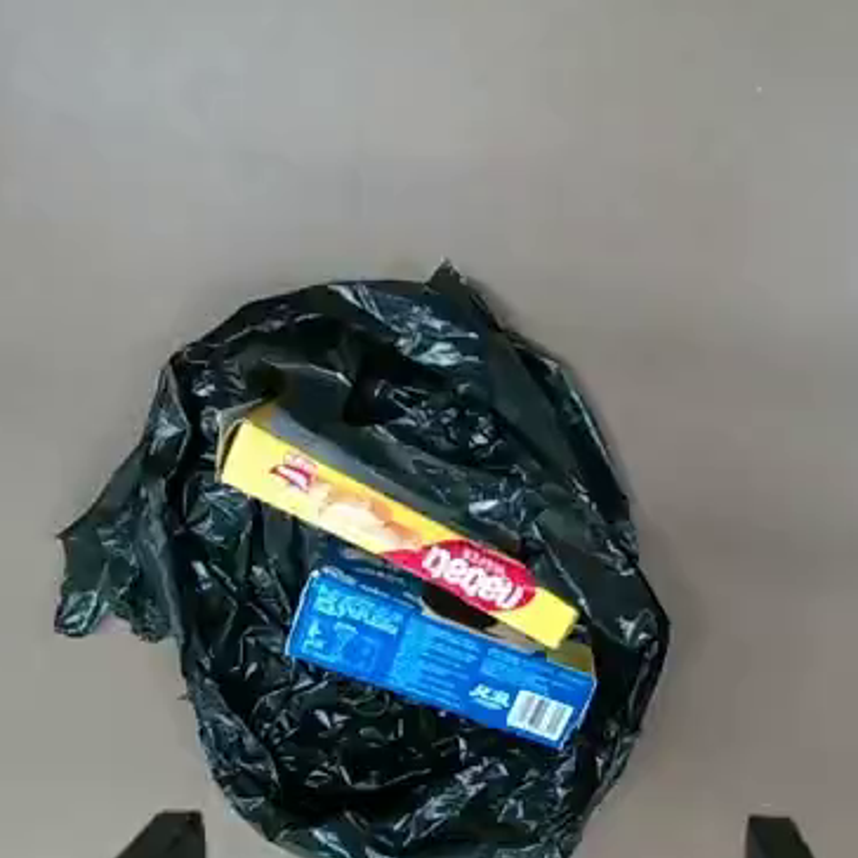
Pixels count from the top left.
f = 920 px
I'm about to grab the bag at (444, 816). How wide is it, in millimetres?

357 mm

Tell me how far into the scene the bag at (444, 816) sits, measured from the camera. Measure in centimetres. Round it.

57 cm

